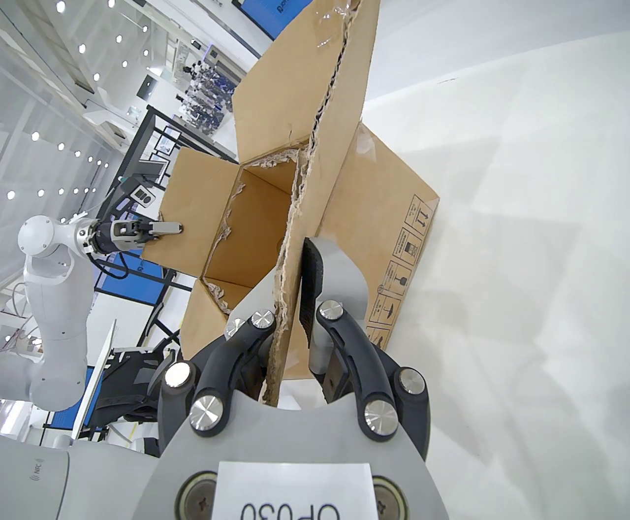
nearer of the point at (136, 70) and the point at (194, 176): the point at (194, 176)
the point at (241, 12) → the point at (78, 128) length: 4252 mm
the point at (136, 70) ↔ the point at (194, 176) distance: 6183 mm
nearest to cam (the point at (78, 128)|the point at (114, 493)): the point at (114, 493)
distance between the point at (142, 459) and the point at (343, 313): 529 mm
